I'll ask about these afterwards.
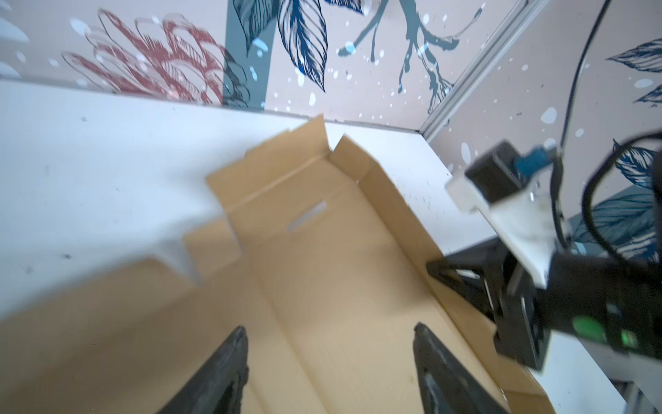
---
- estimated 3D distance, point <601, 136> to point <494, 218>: 22.3 inches
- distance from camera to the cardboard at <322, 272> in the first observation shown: 10.6 inches
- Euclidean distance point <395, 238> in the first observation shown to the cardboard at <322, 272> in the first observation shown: 3.8 inches
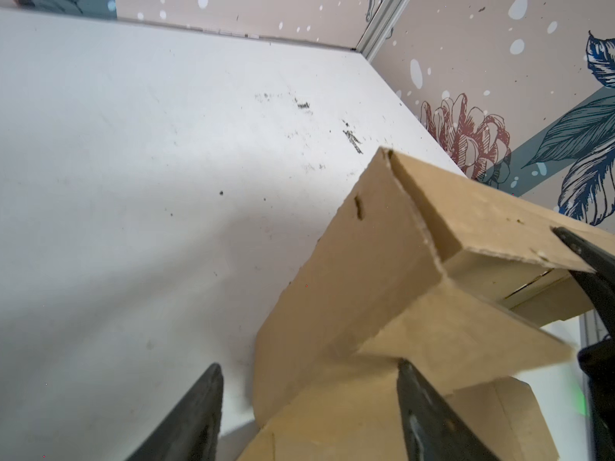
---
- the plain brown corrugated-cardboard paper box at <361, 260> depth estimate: 3.9 inches
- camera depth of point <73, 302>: 6.3 inches
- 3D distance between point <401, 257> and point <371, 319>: 0.9 inches
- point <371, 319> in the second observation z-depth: 3.5 inches
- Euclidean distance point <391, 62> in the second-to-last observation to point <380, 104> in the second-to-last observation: 4.2 inches
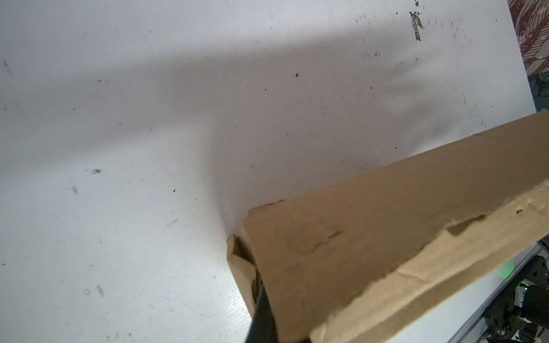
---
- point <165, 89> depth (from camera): 8.7 inches
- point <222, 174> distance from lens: 9.4 inches
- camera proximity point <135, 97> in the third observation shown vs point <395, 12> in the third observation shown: point <135, 97> in the third observation shown
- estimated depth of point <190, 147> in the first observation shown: 14.4 inches
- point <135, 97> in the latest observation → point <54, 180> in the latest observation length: 4.1 inches
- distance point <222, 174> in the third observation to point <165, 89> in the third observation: 4.2 inches
